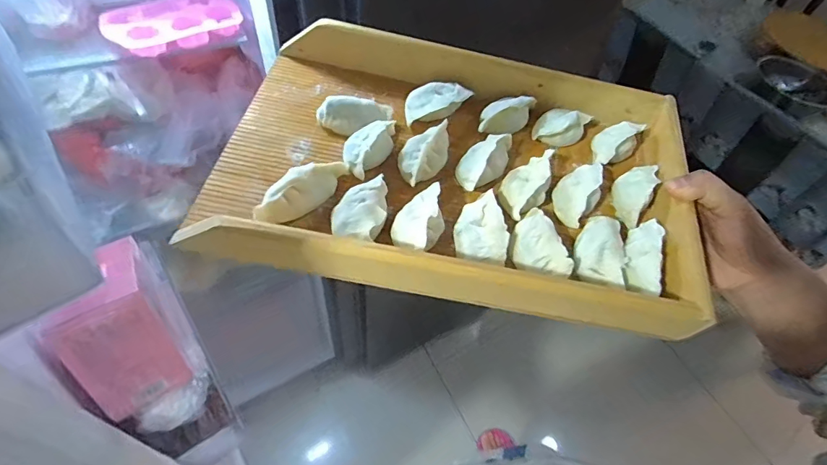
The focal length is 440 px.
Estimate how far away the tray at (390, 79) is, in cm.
34.2
